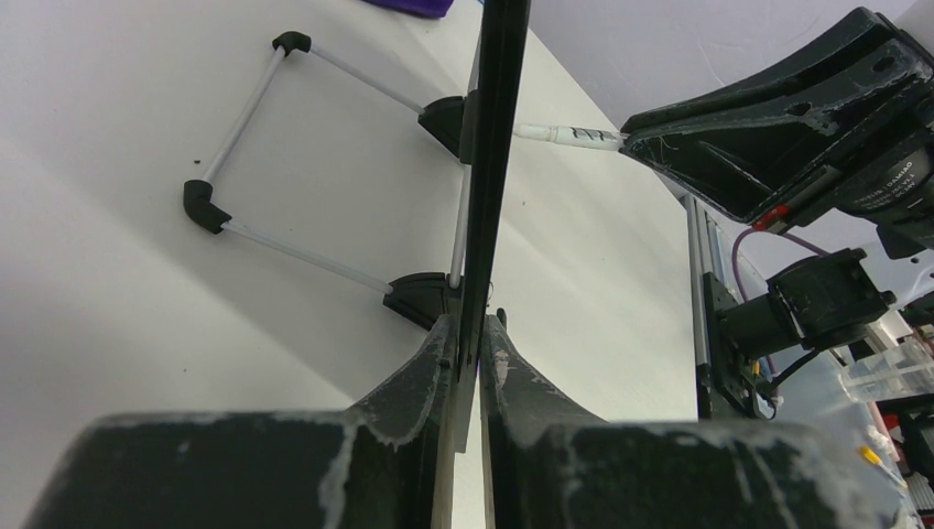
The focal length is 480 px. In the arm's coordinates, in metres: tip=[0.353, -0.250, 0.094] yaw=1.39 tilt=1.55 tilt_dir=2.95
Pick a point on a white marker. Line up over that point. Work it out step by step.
White marker: at (575, 137)
Where the gripper would land: (341, 413)
Offset right in the image ≈ 0.065 m
Offset up in the image ≈ 0.138 m
Image right, in the arm's axes = (cos(yaw), sin(yaw)) = (cos(1.39), sin(1.39)) = (0.180, 0.984)
Image up, in the arm's axes = (-sin(yaw), cos(yaw)) = (-0.984, 0.180)
Move = offset right × image right + offset up × image up = 0.065 × (0.180, 0.984) + 0.138 × (-0.984, 0.180) = (-0.124, 0.089) m
New position = tip + move = (0.353, -0.250) + (-0.124, 0.089) = (0.229, -0.161) m
Length of the move = √((-0.124)² + 0.089²) = 0.153 m
Lined up to begin with (within 0.02 m)? 0.153 ≥ 0.02, so no
